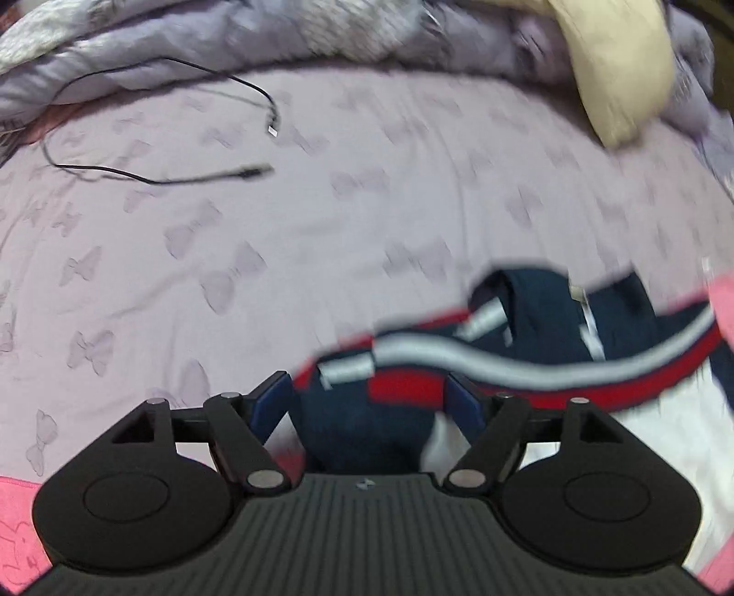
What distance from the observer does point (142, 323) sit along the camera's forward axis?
20.7 centimetres

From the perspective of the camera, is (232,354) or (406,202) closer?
(232,354)

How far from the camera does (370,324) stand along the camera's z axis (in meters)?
0.23

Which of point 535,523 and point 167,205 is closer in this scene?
point 535,523

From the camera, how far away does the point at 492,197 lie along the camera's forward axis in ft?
1.01

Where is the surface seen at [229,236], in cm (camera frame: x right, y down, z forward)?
(-10.4, -5.0, 24.4)

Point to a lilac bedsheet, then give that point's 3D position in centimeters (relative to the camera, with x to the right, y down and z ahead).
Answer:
(321, 206), at (-3.4, -7.5, 26.4)

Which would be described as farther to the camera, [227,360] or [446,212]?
[446,212]

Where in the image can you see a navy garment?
(542, 321)

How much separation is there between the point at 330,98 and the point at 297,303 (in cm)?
26.0

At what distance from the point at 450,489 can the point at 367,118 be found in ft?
1.17

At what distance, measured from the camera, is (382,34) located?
1.167 ft

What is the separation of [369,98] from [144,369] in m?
0.36

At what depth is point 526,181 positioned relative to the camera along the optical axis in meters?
0.33

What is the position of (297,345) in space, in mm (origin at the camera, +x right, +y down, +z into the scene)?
(-42, 28, 212)

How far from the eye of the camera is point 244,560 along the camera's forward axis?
3.9cm

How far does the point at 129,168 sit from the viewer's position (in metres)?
0.27

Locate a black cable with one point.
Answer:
(152, 182)

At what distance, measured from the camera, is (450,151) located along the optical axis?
330 millimetres

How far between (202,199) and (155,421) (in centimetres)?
23.1
